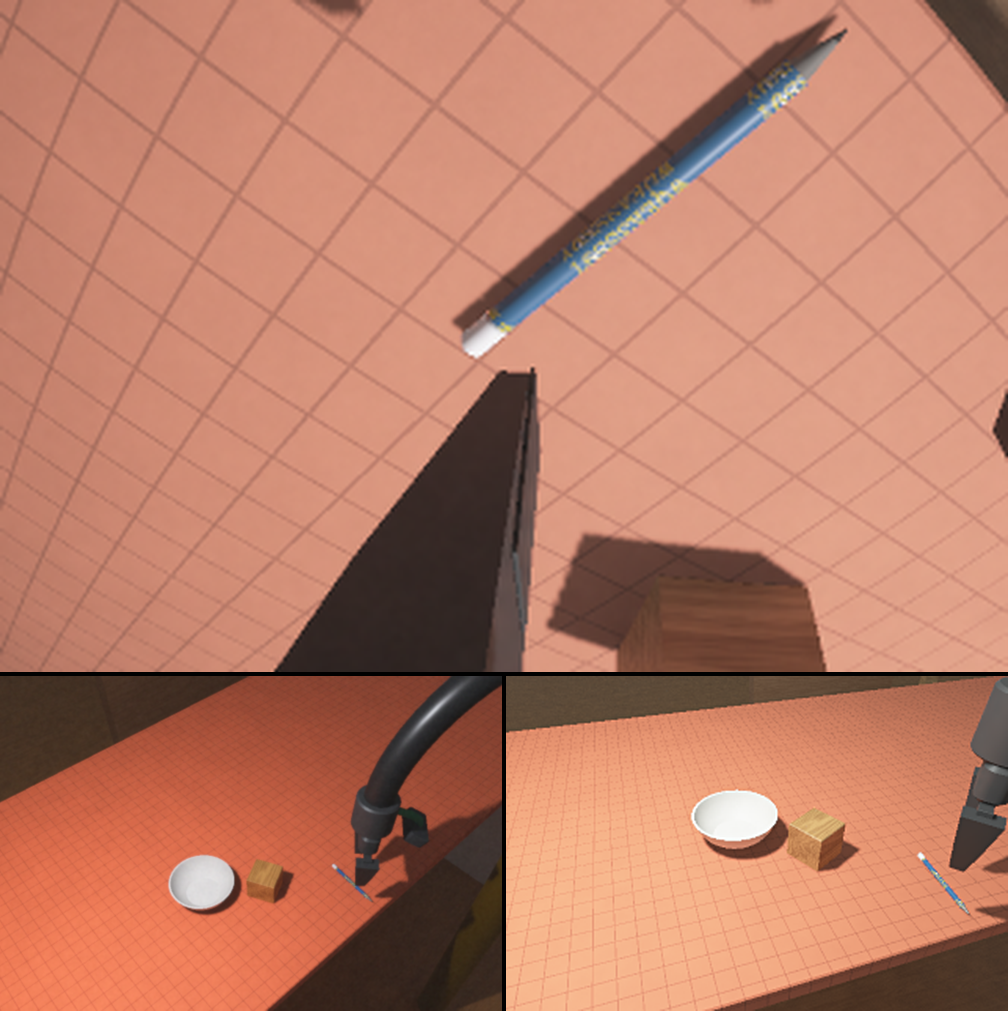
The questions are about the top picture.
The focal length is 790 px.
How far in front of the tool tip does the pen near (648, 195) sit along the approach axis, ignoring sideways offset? 2.7 in.
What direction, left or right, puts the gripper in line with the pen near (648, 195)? Left.
